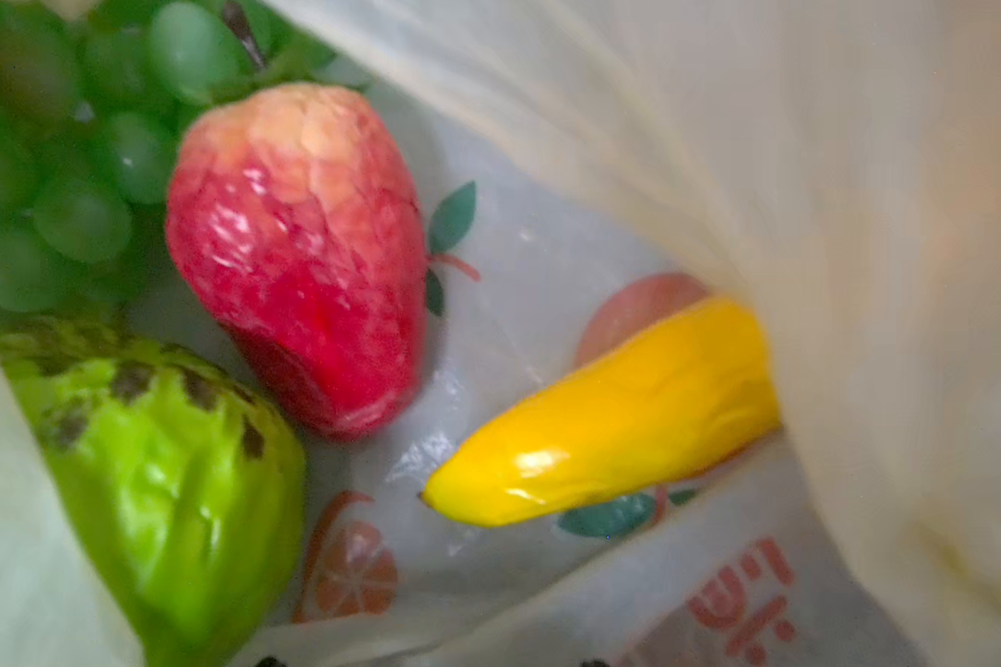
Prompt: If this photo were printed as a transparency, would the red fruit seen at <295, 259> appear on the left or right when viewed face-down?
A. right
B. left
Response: A

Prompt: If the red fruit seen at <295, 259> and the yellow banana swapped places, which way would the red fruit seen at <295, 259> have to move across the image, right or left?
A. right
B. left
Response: A

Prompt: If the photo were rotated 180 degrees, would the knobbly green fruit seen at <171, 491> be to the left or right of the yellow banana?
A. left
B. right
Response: B

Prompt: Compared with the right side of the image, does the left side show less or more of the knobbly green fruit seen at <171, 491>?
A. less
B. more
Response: B

